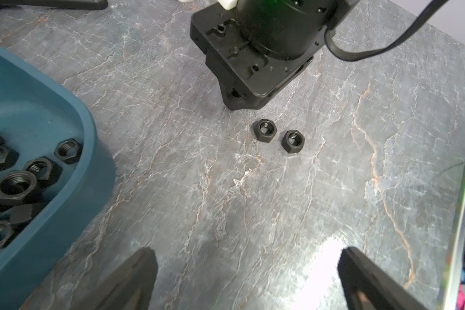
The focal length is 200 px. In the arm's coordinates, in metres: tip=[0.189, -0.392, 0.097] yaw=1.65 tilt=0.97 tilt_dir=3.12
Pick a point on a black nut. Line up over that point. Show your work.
Black nut: pixel (293, 140)
Where the gripper would land: (229, 258)
Gap right in the image ≈ 0.067 m
Gap up in the image ≈ 0.107 m
Image right, in the arm's axes = (cos(yaw), sin(yaw)) = (cos(1.65), sin(1.65)) = (-0.079, 0.997)
Image up, in the arm's axes = (-sin(yaw), cos(yaw)) = (-0.997, -0.079)
Move = gap right × image right + gap up × image up = 0.067 × (-0.079, 0.997) + 0.107 × (-0.997, -0.079) = (-0.112, 0.058) m
Target = tip + move = (0.189, -0.392) + (-0.112, 0.058) = (0.077, -0.334) m
Length of the move = √((-0.112)² + 0.058²) = 0.126 m
Lined up before the move (within 0.02 m)? 0.126 ≥ 0.02, so no
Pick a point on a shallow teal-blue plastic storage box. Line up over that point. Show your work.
Shallow teal-blue plastic storage box: pixel (9, 100)
Where the gripper would land: (229, 258)
Gap right in the image ≈ -0.204 m
Gap up in the image ≈ 0.119 m
Image right, in the arm's axes = (cos(yaw), sin(yaw)) = (cos(1.65), sin(1.65)) = (-0.079, 0.997)
Image up, in the arm's axes = (-sin(yaw), cos(yaw)) = (-0.997, -0.079)
Move = gap right × image right + gap up × image up = -0.204 × (-0.079, 0.997) + 0.119 × (-0.997, -0.079) = (-0.103, -0.213) m
Target = tip + move = (0.189, -0.392) + (-0.103, -0.213) = (0.086, -0.605) m
Length of the move = √((-0.103)² + (-0.213)²) = 0.237 m
Lined up before the move (within 0.02 m)? 0.237 ≥ 0.02, so no
